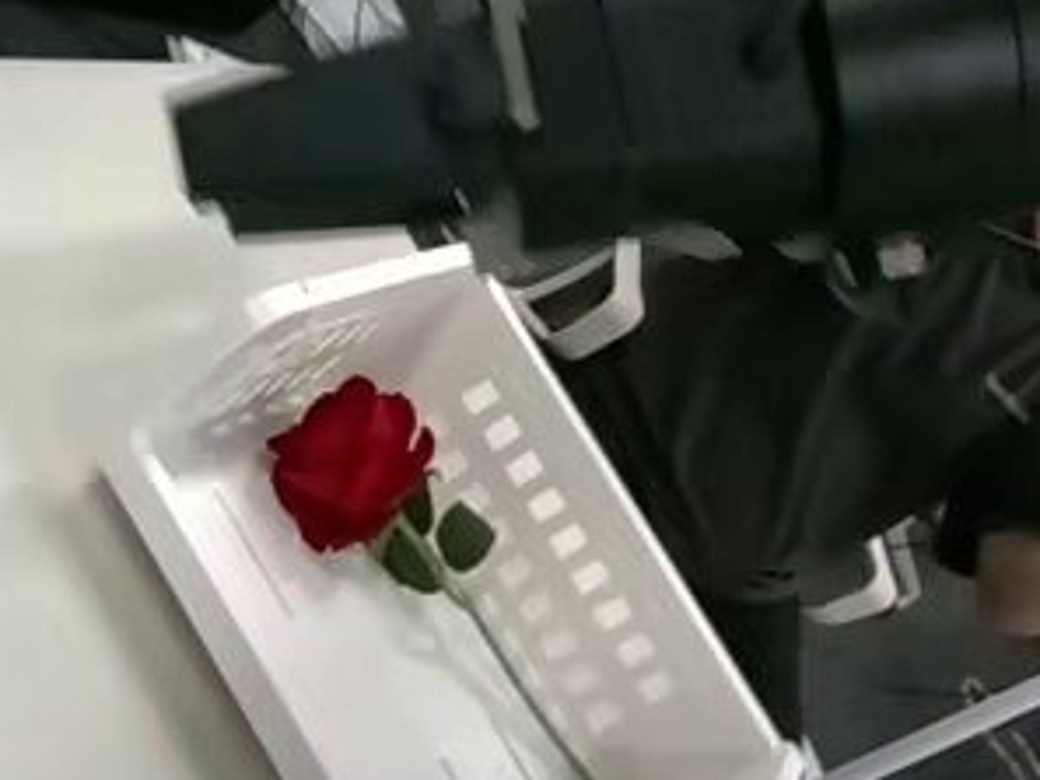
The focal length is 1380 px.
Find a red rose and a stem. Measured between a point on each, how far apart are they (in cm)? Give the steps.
Red rose: pixel (351, 463), depth ≈ 70.6 cm
Stem: pixel (442, 582), depth ≈ 76.3 cm
Gap in the image plane ≈ 8.6 cm
Depth gap = 76.3 - 70.6 = 5.7 cm
Straight-line distance = sqrt(gap in the image plane^2 + depth gap^2) = sqrt(8.6^2 + 5.7^2) = 10.3 cm
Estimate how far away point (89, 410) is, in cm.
65.4
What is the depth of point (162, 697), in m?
0.594
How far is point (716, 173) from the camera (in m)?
0.277
